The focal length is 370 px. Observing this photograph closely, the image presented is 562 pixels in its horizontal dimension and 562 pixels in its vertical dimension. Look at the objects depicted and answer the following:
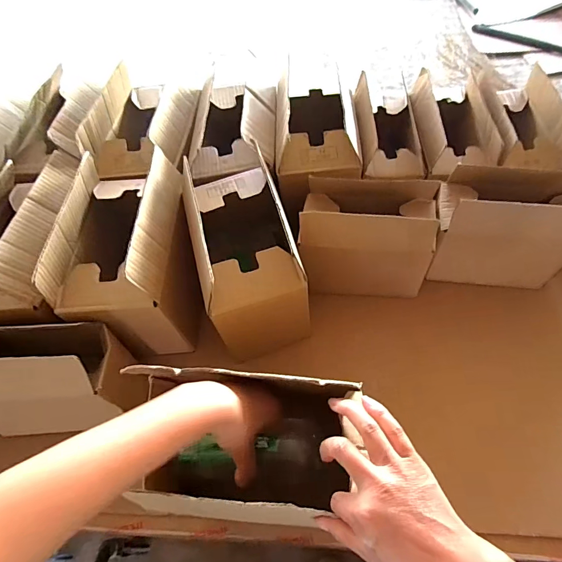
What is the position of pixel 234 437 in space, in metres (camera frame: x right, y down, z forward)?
(-0.039, 0.138, 0.319)

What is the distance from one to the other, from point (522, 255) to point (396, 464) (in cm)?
47.3

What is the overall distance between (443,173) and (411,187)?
0.078 m

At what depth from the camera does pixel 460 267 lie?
646mm

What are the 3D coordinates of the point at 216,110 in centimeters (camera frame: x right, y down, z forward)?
(-10.5, -28.7, 66.8)

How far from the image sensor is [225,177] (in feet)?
1.963

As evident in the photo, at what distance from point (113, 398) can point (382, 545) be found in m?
0.356

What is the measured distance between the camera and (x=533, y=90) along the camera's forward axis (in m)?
0.628

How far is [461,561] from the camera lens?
0.713ft

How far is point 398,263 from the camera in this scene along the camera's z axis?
53.5cm

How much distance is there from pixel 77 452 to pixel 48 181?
0.437 meters

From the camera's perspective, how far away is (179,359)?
59.0cm

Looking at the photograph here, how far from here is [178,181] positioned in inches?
22.90

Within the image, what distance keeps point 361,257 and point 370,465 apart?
337 millimetres

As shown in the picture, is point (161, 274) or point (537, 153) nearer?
point (161, 274)

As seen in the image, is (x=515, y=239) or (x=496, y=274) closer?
(x=515, y=239)

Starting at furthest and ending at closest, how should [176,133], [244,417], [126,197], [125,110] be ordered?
[125,110]
[176,133]
[126,197]
[244,417]

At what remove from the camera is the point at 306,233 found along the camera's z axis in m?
0.528

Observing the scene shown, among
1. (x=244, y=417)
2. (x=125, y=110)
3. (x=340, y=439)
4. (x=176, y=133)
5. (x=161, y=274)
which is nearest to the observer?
(x=340, y=439)

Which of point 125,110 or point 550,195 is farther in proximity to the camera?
point 125,110

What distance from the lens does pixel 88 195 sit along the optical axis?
0.562 meters

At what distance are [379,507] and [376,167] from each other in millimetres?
511

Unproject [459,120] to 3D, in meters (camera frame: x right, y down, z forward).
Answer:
(0.320, -0.284, 0.657)
